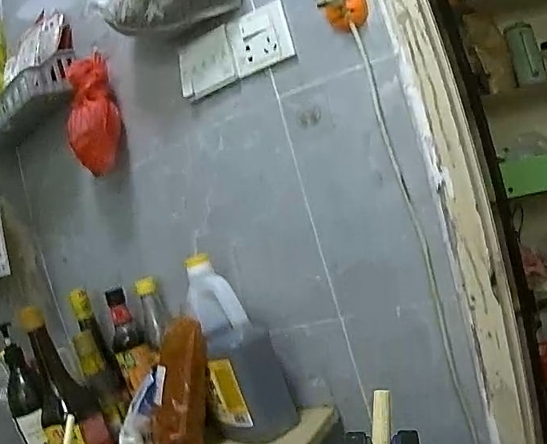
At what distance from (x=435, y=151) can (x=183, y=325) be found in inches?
14.97

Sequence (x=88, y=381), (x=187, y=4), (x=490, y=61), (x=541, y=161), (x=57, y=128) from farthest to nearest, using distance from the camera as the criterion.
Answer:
(x=490, y=61), (x=541, y=161), (x=57, y=128), (x=88, y=381), (x=187, y=4)

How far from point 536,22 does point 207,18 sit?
5.011 feet

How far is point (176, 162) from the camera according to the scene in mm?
720

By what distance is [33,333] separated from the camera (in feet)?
2.131

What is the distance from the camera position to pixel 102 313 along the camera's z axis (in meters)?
0.836

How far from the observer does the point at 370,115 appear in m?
0.581

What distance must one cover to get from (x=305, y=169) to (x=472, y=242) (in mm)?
227

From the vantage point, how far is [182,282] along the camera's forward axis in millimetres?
743

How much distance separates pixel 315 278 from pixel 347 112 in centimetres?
21.7

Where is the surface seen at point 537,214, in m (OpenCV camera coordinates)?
(0.988, -0.059, 1.681)

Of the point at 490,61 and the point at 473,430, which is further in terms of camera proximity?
the point at 490,61

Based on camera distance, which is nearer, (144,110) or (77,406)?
(77,406)

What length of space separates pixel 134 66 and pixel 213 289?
38.3 cm

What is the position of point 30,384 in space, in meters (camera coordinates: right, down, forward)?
(-0.392, 0.228, 0.679)

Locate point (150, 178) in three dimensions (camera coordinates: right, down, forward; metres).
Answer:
(-0.192, -0.071, 0.749)

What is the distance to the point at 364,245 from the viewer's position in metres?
0.602

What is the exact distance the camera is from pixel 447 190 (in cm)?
55.8

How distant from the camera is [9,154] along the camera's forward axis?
2.960ft

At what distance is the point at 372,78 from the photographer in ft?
1.876

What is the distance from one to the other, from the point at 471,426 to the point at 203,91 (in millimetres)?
583

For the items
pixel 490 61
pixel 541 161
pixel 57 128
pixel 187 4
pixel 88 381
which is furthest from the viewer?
pixel 490 61
